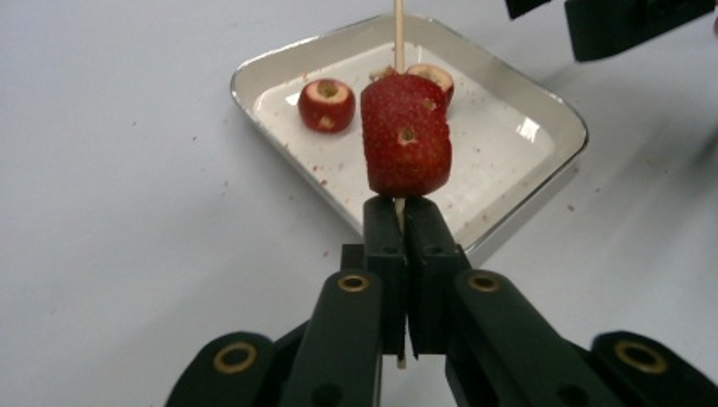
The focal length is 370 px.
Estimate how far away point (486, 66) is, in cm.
23.0
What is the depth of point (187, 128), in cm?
18.8
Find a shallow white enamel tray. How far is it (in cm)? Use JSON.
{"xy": [519, 136], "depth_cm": 21.0}
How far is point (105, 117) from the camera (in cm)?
18.6
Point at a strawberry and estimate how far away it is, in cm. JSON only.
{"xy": [405, 126], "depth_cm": 8.0}
